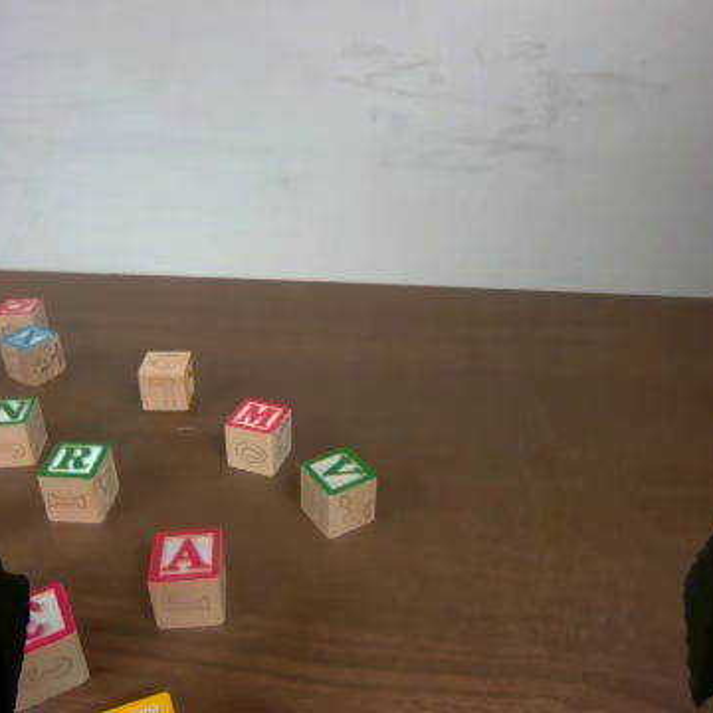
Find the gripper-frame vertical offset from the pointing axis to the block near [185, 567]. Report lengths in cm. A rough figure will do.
13 centimeters down

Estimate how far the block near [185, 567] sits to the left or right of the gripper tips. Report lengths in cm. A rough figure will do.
6 centimeters to the left

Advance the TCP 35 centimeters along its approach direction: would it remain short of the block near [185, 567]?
No

